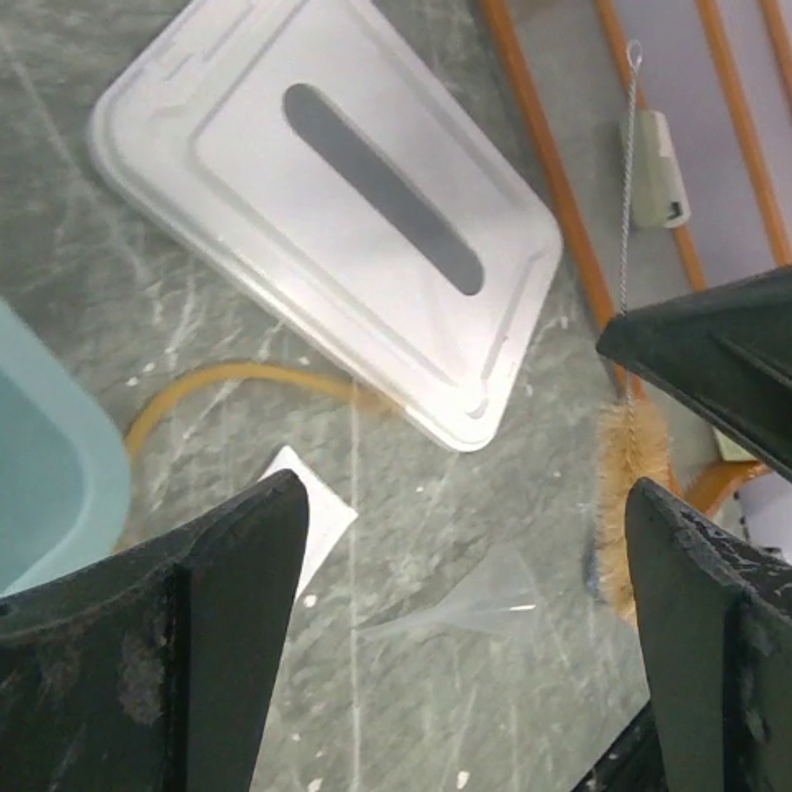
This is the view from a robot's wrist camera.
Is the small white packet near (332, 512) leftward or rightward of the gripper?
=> My answer: left.
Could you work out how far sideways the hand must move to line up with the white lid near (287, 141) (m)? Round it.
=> About 0.11 m left, I think.
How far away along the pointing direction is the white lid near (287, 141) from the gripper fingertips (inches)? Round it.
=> That'd be 11 in.
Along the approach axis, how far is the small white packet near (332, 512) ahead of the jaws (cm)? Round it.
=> It's 12 cm.
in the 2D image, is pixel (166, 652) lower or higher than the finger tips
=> In the 2D image, pixel (166, 652) appears lower than the finger tips.
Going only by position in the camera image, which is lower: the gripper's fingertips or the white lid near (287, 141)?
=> The gripper's fingertips are lower in the camera image.
